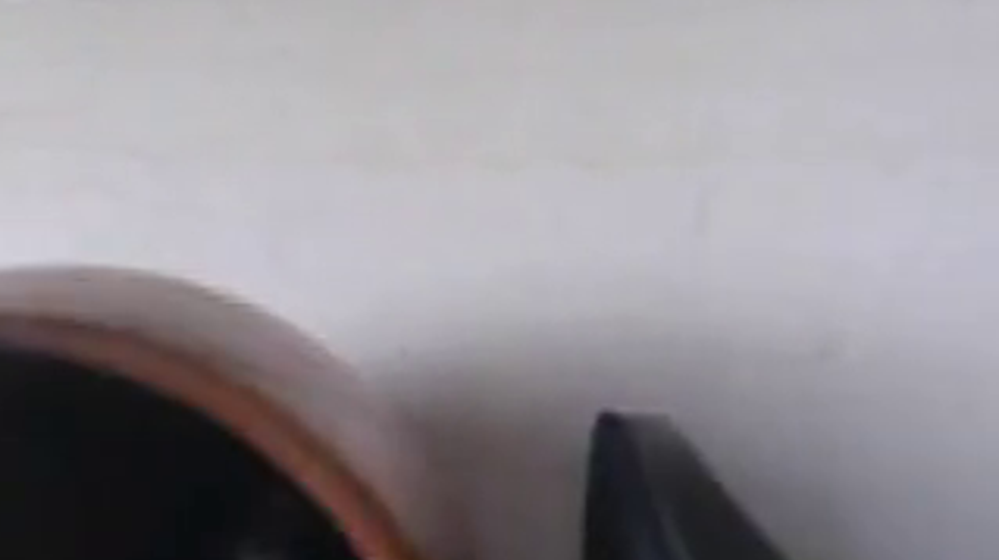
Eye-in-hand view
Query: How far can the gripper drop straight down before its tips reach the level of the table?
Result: About 4.5cm.
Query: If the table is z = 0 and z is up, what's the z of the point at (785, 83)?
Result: About 0.0cm.
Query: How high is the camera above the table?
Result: About 16.7cm.
